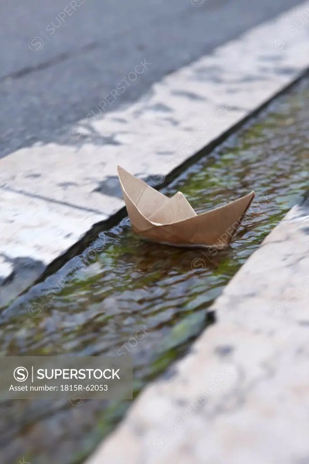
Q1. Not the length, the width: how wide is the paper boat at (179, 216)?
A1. A grasp on the paper boat at (179, 216) requires a jaw opening of about 0.07 m.

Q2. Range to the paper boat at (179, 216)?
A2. Looking through the camera, the paper boat at (179, 216) is about 1.27 m away.

